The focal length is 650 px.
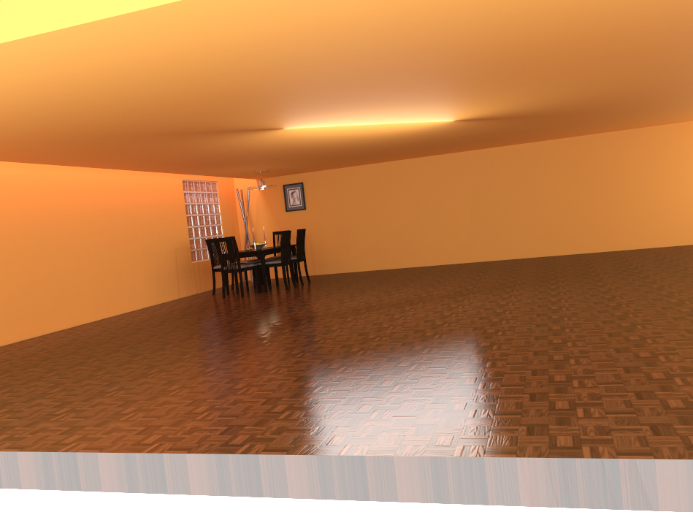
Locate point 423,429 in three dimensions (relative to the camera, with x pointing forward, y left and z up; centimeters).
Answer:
(254, -30, -66)

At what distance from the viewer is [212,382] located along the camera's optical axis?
3731 mm

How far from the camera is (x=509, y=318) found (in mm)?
4794

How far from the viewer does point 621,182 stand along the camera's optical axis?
30.7 feet

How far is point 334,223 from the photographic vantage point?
10.7m

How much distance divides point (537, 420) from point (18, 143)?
4.41 meters

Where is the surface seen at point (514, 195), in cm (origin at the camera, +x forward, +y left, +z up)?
(980, -253, 98)

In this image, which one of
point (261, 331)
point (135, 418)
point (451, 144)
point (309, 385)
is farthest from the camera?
point (451, 144)

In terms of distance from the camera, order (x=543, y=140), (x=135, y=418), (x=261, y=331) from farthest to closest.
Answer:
(x=543, y=140)
(x=261, y=331)
(x=135, y=418)

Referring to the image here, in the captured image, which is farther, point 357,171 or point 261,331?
point 357,171

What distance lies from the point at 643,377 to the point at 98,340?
4.65 m

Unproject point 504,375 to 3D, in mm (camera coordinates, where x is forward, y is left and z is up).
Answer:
(3212, -783, -572)

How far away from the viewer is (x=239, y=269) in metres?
8.49

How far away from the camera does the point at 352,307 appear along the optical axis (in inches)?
248

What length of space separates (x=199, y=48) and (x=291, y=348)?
88.0 inches

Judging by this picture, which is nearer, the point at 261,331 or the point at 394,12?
the point at 394,12

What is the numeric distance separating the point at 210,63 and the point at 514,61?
1.90 meters

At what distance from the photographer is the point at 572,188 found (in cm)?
955

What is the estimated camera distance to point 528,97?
17.9 ft

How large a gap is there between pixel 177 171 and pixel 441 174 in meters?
4.06

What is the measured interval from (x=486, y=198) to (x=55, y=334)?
6.34 m

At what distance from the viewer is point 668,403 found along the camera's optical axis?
2.55m

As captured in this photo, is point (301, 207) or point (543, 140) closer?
point (543, 140)
